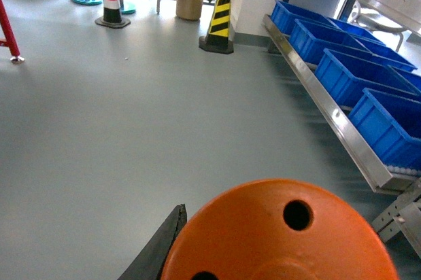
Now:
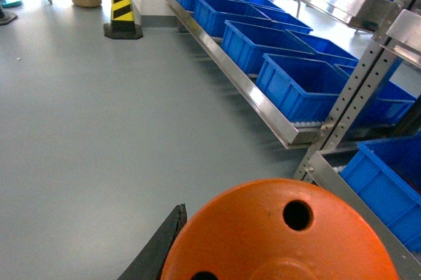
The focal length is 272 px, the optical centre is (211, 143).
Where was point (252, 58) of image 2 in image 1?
[348, 91]
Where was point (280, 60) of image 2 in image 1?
[381, 97]
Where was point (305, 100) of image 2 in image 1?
[406, 144]
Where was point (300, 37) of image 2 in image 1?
[403, 74]
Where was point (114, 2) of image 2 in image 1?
[214, 18]
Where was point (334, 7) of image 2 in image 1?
out of view
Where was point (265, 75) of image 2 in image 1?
[361, 110]
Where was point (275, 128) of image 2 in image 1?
[363, 167]
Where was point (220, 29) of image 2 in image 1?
[317, 56]
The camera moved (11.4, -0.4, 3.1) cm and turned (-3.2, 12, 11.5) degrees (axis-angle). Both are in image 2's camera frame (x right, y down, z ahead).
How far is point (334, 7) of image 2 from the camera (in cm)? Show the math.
Same point in image 1: out of view, so can't triangulate
Depth ≈ 93.5 cm
